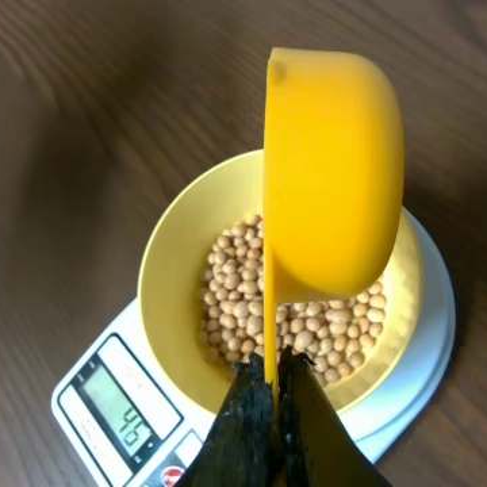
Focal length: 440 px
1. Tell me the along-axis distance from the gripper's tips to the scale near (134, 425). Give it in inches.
4 in.
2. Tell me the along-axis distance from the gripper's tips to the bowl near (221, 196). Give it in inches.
5 in.
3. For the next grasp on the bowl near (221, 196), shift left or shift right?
Left.
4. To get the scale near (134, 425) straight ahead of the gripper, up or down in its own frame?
Down.
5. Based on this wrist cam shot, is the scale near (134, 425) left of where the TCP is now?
Yes.
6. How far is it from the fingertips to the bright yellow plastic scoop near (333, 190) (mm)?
48 mm.
